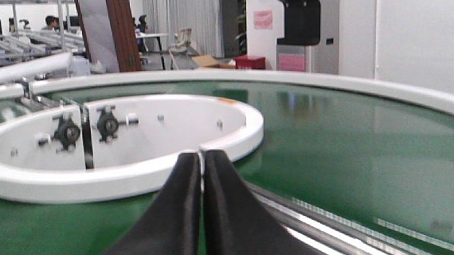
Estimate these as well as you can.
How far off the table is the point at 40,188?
2.7 centimeters.
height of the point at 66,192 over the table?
2.0 centimeters.
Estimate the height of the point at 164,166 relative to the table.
3.6 centimeters.
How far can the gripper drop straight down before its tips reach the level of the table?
23.5 centimeters.
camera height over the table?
28.5 centimeters.
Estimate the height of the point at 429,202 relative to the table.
0.0 centimeters.
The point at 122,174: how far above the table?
3.7 centimeters.
